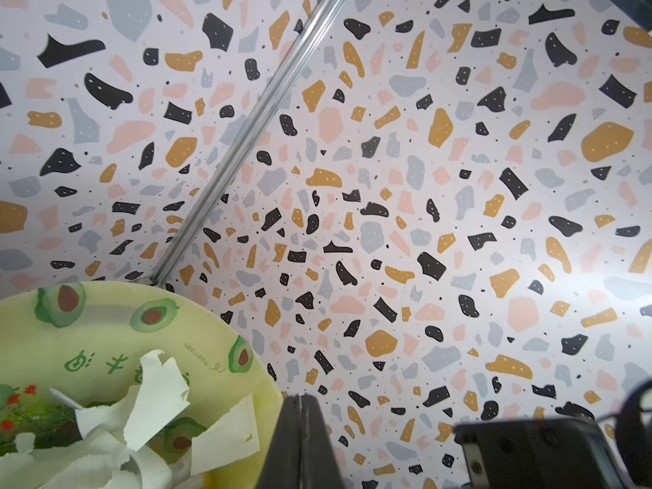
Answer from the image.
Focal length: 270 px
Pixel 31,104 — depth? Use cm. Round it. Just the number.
28
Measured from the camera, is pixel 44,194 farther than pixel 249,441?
yes
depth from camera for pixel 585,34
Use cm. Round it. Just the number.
47
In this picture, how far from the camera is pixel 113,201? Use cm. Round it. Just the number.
44
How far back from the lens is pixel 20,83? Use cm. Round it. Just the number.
26
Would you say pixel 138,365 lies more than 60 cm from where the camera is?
no
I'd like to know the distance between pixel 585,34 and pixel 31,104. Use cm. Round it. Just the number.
75
